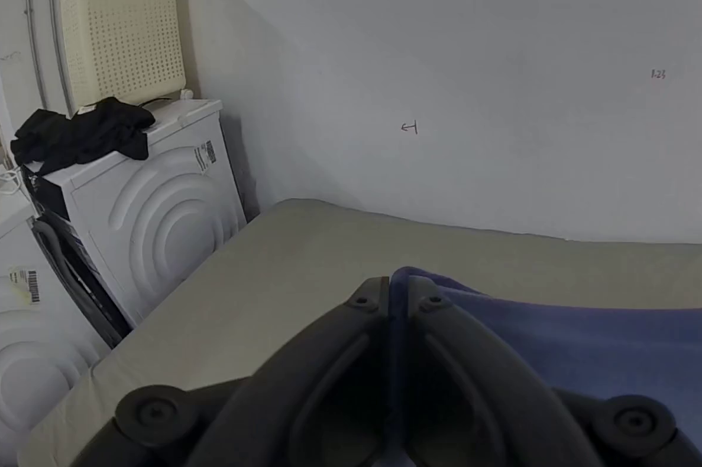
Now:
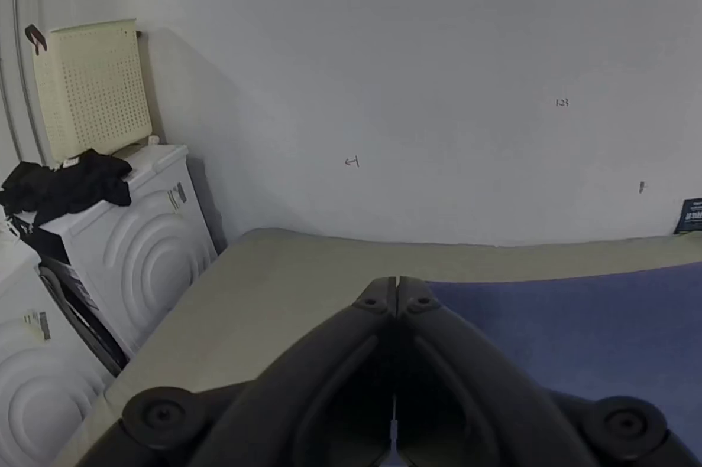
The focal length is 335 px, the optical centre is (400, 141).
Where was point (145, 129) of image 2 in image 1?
[177, 81]
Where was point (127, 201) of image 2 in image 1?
[144, 155]
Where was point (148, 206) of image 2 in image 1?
[170, 163]
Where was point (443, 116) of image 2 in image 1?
[521, 78]
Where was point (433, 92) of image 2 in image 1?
[510, 49]
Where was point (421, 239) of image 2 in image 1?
[480, 224]
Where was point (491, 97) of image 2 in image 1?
[578, 60]
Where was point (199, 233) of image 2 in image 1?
[228, 198]
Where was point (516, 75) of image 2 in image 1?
[607, 36]
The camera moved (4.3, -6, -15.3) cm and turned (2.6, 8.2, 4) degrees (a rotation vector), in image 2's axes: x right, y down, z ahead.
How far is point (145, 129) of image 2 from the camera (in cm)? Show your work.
Match in image 1: (177, 81)
Lens distortion: too large to triangulate
Depth by eye: about 102.4 cm
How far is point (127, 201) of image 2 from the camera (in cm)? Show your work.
Match in image 1: (144, 155)
Lens distortion: too large to triangulate
Depth by eye: about 73.3 cm
